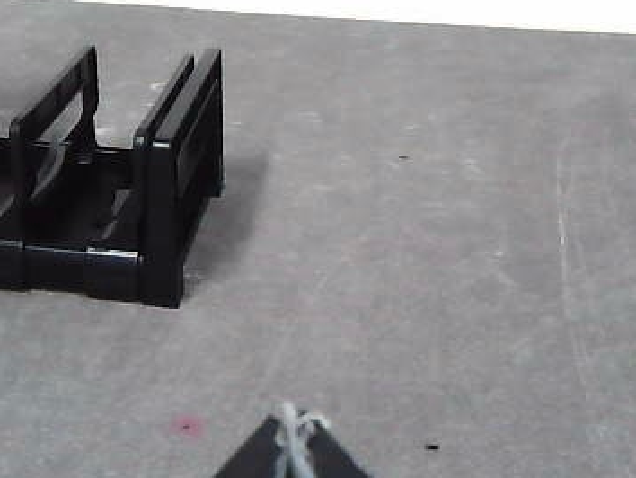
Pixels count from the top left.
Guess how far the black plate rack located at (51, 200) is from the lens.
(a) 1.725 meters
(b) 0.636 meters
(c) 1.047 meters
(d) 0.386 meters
d
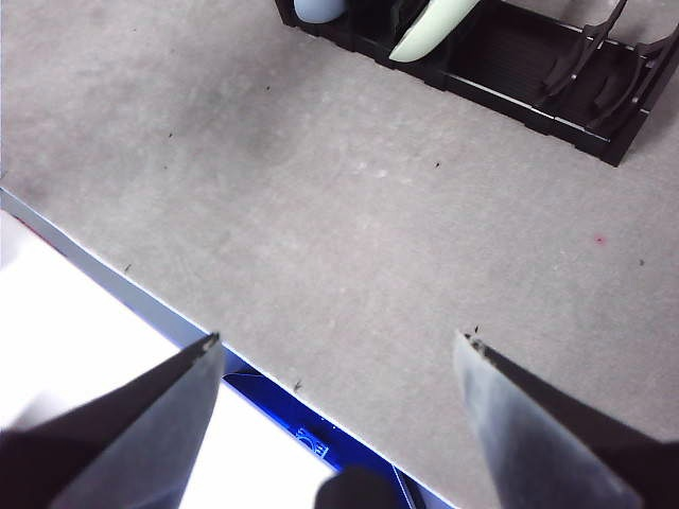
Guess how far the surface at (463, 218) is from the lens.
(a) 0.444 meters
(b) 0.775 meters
a
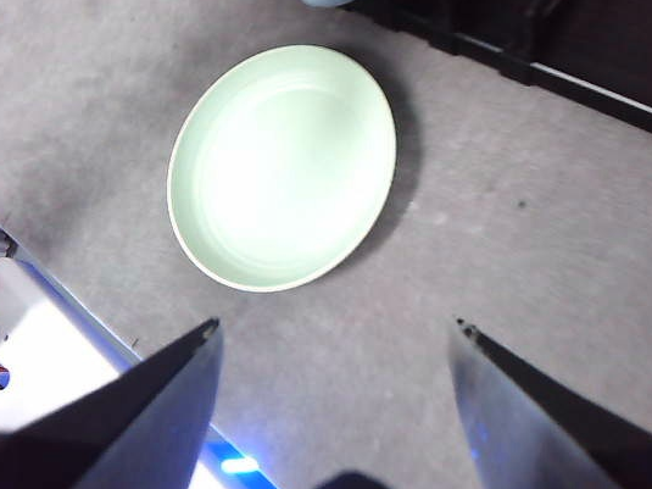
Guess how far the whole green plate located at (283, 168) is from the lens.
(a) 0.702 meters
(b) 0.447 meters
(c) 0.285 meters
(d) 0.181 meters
b
